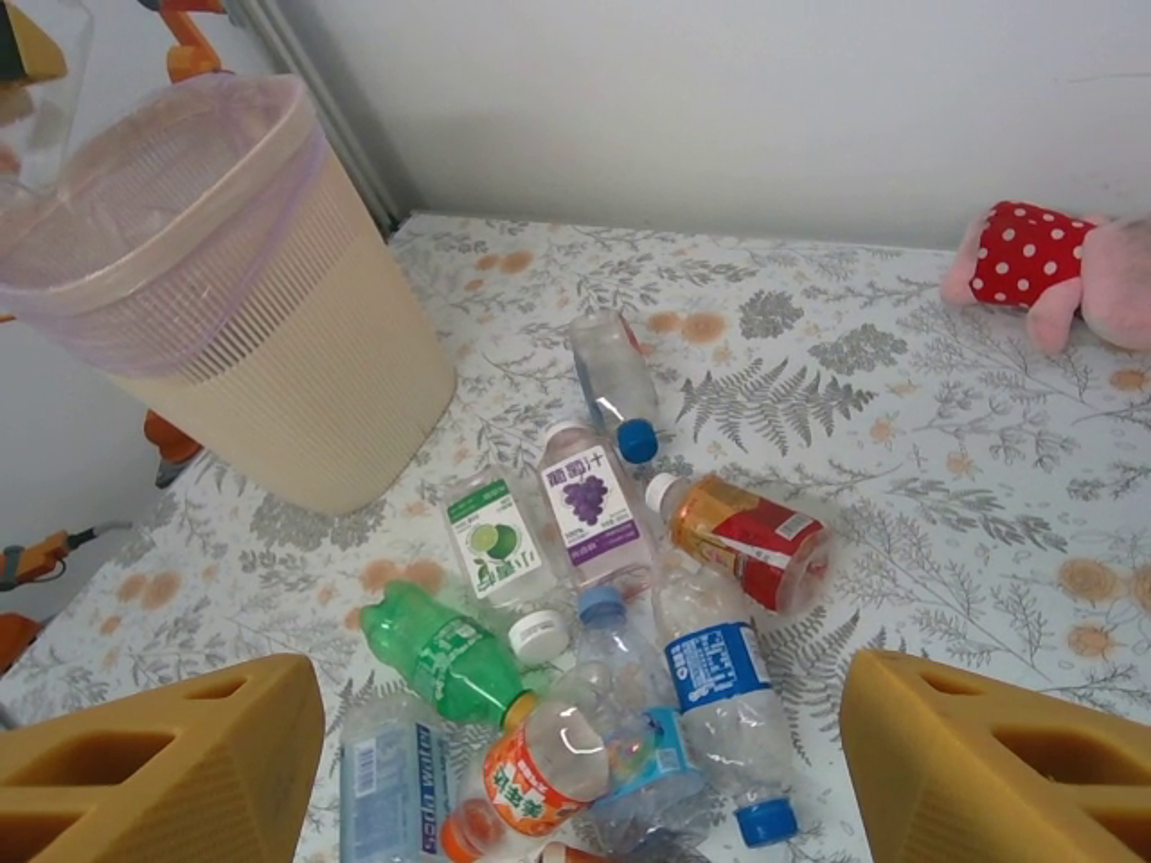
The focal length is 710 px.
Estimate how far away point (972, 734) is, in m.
0.069
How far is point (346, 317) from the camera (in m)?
0.554
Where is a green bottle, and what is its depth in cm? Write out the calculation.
Location: (457, 666)
Endpoints: (418, 691), (477, 624)
Size in the image = sqrt((477 - 418)^2 + (691 - 624)^2) = 89 px
True size ≈ 5.8 cm
Depth = focal length * true size / size in the image = 710 * 5.8 / 89 = 46.3 cm
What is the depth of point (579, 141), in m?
0.790
